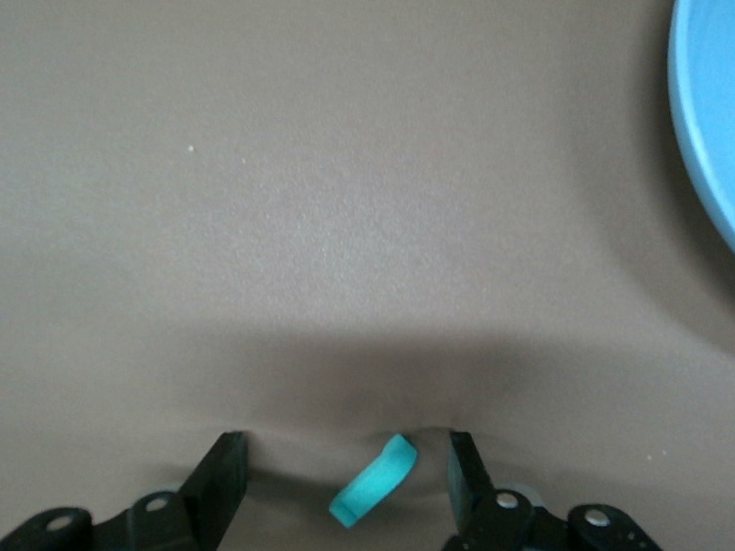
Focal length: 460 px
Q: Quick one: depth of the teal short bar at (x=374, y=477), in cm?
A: 14.1 cm
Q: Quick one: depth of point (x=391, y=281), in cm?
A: 15.6 cm
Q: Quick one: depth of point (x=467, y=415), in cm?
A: 15.2 cm
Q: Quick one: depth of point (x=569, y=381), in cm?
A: 15.1 cm
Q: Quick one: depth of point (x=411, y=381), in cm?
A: 15.3 cm
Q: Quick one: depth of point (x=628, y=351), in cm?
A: 15.1 cm
